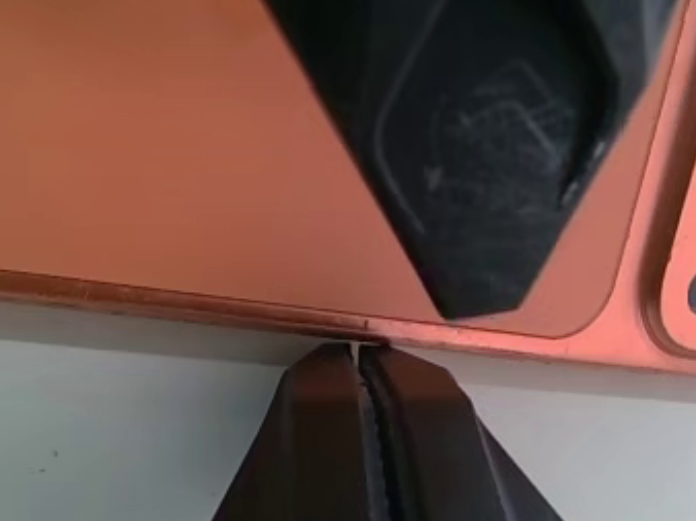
- Work out how far pixel (213, 258) is from pixel (217, 519). (Unit: cm)
= 3.0
- Tell me if pixel (217, 519) is beyond 10 centimeters from the camera. Yes or no?
= no
- I'd like to know how much farther pixel (213, 258) is than pixel (503, 161) from where the camera is. (Unit: cm)
= 2.6
- From this vantage point, how far off is pixel (250, 254) in cm?
= 8.8
- Find the distance between pixel (340, 369) and the camera. (Unit: cm)
= 8.0
